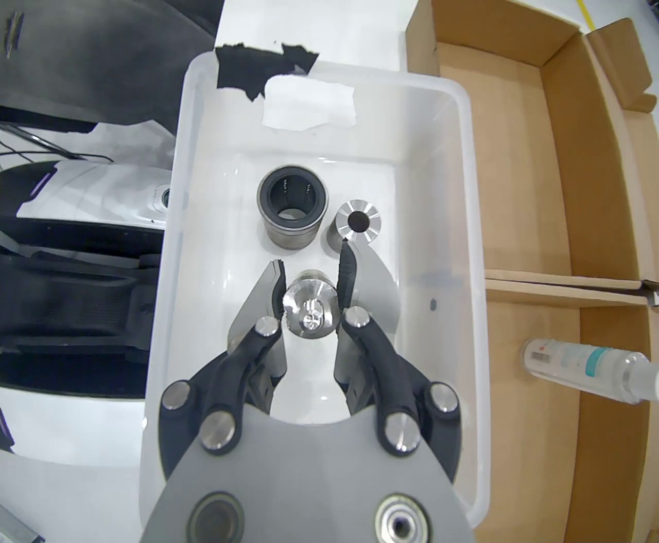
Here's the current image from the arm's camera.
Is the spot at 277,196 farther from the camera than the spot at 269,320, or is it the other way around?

That would be the spot at 277,196.

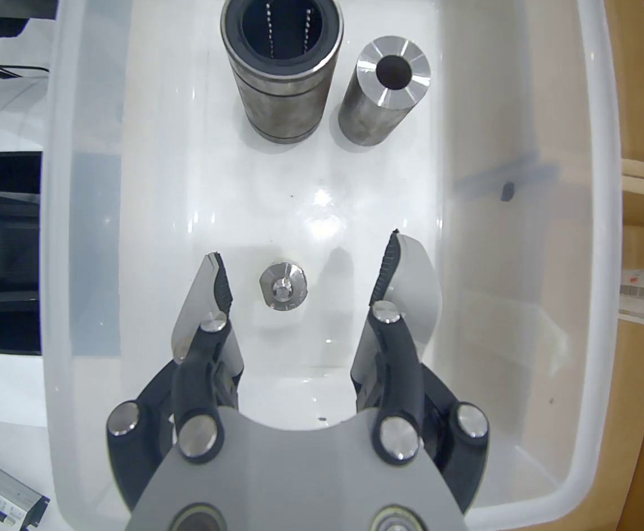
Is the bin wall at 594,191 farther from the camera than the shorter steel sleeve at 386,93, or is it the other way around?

That would be the shorter steel sleeve.

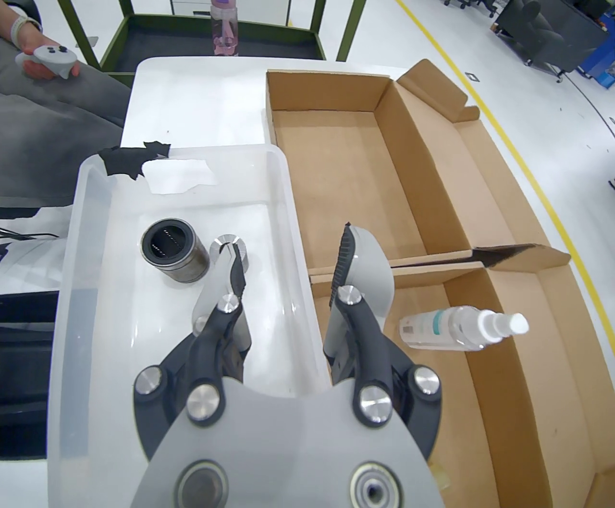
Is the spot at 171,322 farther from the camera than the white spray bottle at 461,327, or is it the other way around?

That would be the spot at 171,322.

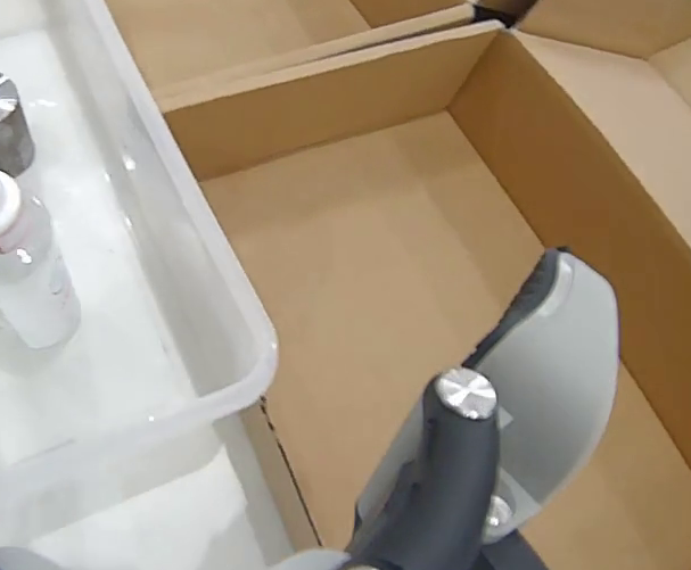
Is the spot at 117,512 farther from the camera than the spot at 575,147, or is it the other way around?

That would be the spot at 575,147.

